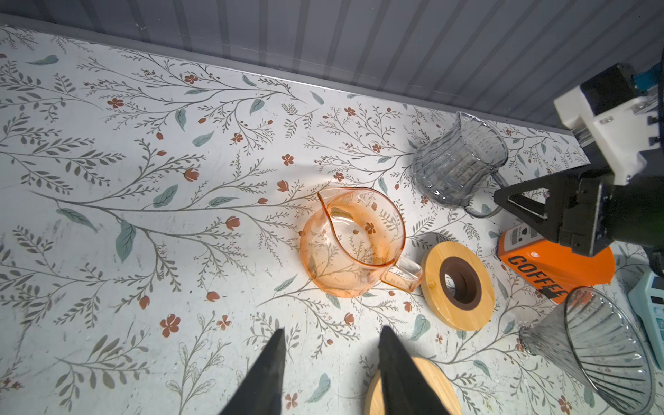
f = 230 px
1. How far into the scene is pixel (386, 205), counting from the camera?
about 23.5 cm
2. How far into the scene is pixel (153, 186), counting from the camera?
about 25.7 cm
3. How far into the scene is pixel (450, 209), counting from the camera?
about 36.9 cm
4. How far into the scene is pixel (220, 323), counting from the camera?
about 22.5 cm
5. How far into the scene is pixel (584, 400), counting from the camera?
about 30.1 cm
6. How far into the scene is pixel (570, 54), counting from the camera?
about 43.6 cm
